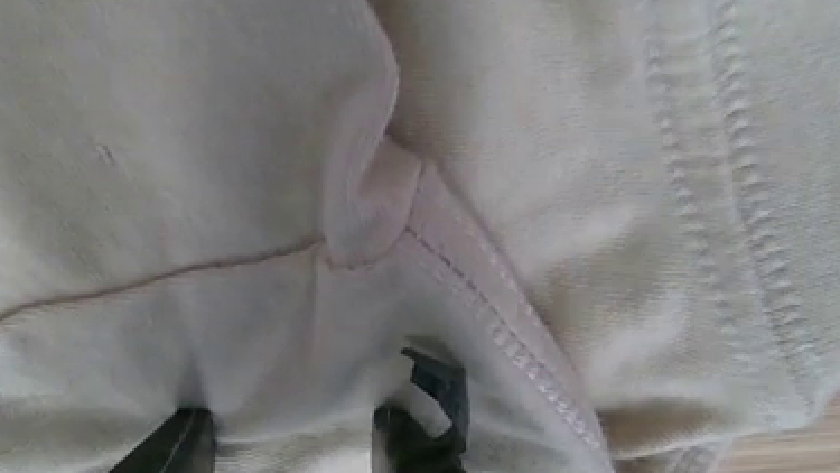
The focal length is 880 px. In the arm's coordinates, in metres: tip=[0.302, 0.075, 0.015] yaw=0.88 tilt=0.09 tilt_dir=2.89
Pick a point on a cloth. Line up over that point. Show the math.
Cloth: at (36, 124)
Where the gripper would land: (289, 429)
Offset right in the image: about -0.031 m
Offset up in the image: about 0.060 m
Image right, in the arm's axes = (cos(yaw), sin(yaw)) = (cos(0.88), sin(0.88)) = (0.637, 0.771)
Image up, in the arm's axes = (-sin(yaw), cos(yaw)) = (-0.771, 0.637)
Move = offset right * image right + offset up * image up = -0.031 * (0.637, 0.771) + 0.060 * (-0.771, 0.637) = (-0.066, 0.014) m
New position = tip + move = (0.302, 0.075) + (-0.066, 0.014) = (0.236, 0.089) m
Distance to move = sqrt((-0.066)^2 + 0.014^2) = 0.067 m
Lined up already (within 0.02 m)? 0.067 >= 0.02, so no
